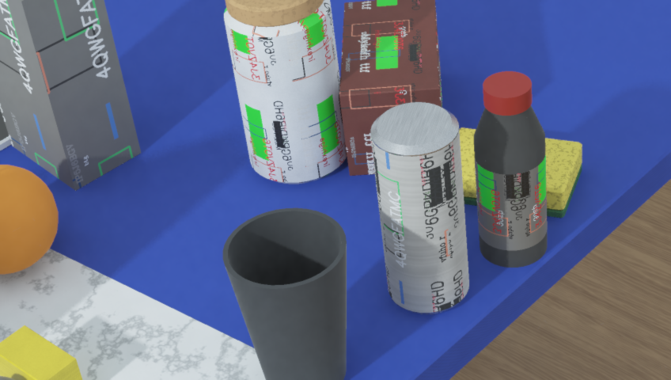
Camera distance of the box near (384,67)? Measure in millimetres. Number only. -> 972
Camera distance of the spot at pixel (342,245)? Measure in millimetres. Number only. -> 770
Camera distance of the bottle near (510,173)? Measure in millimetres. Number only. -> 846
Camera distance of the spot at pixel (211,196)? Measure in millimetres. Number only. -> 992
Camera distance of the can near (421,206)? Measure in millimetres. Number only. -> 808
